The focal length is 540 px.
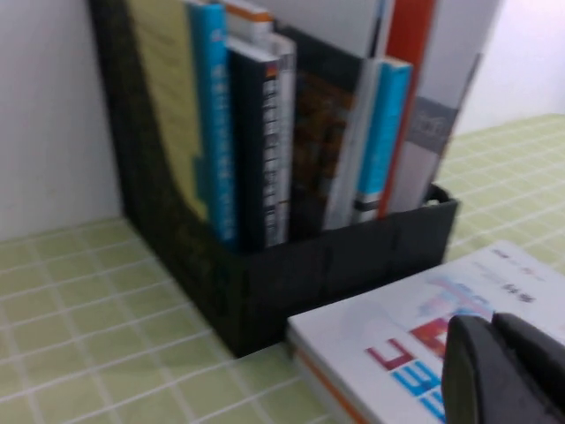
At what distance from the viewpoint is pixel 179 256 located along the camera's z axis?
1.685 feet

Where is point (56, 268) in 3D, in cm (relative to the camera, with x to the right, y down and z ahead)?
(-22.9, 5.2, 54.2)

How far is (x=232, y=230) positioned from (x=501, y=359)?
1.168 feet

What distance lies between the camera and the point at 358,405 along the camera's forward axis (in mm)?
394

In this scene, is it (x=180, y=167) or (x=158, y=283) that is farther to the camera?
(x=158, y=283)

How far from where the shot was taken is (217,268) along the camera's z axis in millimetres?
444

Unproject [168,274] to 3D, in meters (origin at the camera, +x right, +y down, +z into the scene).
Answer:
(-0.119, 0.059, 0.550)

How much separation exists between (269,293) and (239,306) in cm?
2.7

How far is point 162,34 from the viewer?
15.56 inches

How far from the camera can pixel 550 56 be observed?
3.341ft

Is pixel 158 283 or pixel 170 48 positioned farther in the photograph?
pixel 158 283

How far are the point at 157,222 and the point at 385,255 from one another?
228 millimetres

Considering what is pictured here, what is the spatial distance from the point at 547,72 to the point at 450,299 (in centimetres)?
72.2

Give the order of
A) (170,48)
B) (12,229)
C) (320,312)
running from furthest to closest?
(12,229) > (320,312) > (170,48)

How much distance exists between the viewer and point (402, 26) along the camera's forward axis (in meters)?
0.401

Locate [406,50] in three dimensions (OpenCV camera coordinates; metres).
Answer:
(0.092, -0.126, 0.410)

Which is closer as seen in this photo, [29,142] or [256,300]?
[256,300]

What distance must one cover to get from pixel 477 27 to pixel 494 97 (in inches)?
21.80

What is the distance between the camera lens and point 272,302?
443 mm

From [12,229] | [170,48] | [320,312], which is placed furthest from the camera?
[12,229]

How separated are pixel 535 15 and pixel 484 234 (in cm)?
48.0

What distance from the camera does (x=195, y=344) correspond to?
1.538 feet

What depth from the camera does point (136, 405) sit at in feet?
1.340
